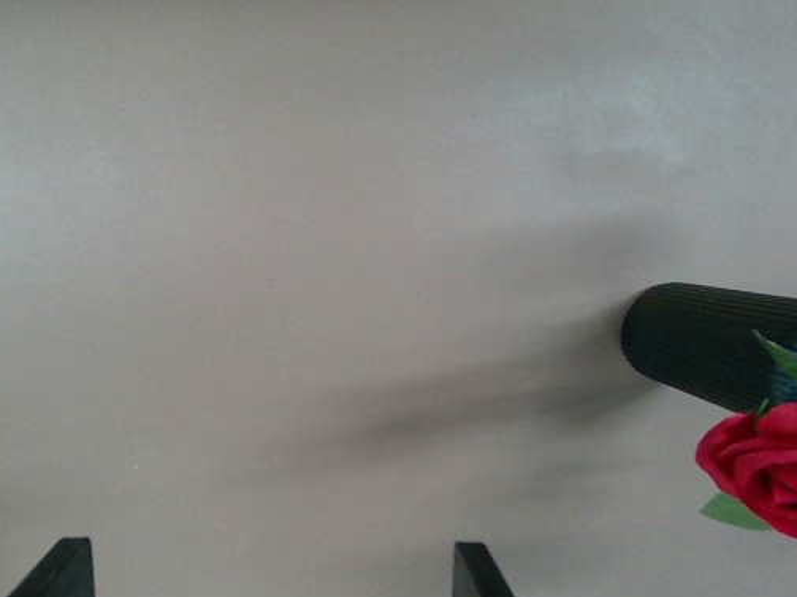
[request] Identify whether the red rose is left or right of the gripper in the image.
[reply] Right.
